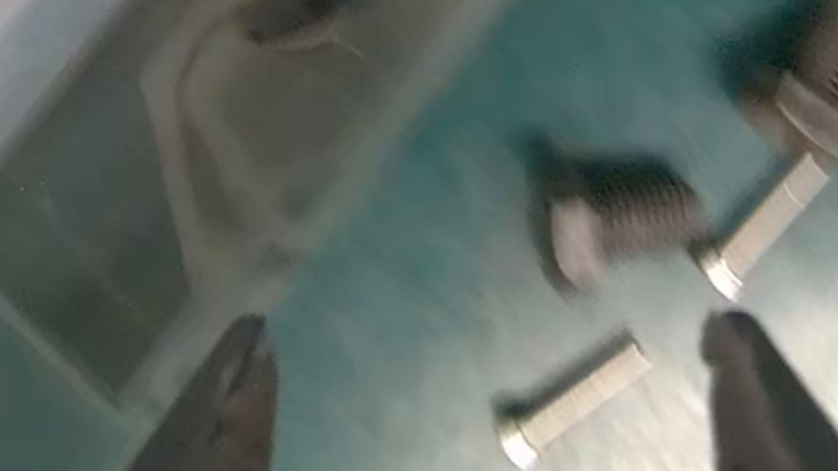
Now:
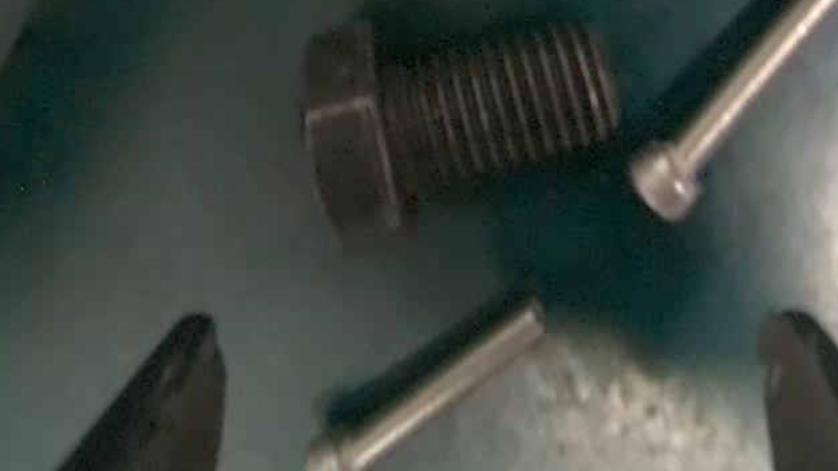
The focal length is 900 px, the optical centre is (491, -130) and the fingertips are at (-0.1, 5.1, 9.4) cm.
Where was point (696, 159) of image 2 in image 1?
[736, 263]
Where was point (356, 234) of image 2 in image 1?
[566, 290]
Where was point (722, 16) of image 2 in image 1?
[748, 184]
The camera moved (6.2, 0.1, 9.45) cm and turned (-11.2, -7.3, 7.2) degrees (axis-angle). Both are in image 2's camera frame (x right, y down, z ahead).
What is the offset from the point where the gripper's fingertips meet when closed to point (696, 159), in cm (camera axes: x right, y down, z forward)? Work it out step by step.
Match in image 1: (736, 263)
Lens distortion: small
Corrected for the turn = (736, 263) rotated by (11.2, 7.3, -7.2) degrees = (882, 41)
Disparity in x = 882 - 696 = 186 px
Pixels from centre = 882 - 491 = 391 px
Depth = (focal length * move right - pixels from centre * move ahead) / disparity = (900 * 6.2 - 391 * 9.45) / 186 = (5580 - 3694.95) / 186 = 1885.05 / 186 = 10.1 cm
Right of the camera ~ 2.3 cm
Down from the camera ~ 3.1 cm
Offset = (right, down, depth) - fingertips = (2.3, 3.1, 10.1) - (-0.1, 5.1, 9.4) = (2.4, -2.0, 0.7) cm
Between the fingers? no
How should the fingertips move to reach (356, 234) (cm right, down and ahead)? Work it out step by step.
Match in image 1: (566, 290)
Lens distortion: small
Corrected for the turn = (566, 290) rotated by (11.2, 7.3, -7.2) degrees = (714, 79)
Disparity in x = 714 - 356 = 358 px
Pixels from centre = 714 - 491 = 223 px
Depth = (focal length * move right - pixels from centre * move ahead) / disparity = (900 * 6.2 - 223 * 9.45) / 358 = (5580 - 2107.35) / 358 = 3472.65 / 358 = 9.7 cm
Right of the camera ~ -1.5 cm
Down from the camera ~ 3.7 cm
Offset = (right, down, depth) - fingertips = (-1.5, 3.7, 9.7) - (-0.1, 5.1, 9.4) = (-1.4, -1.4, 0.3) cm
Between the fingers? maybe
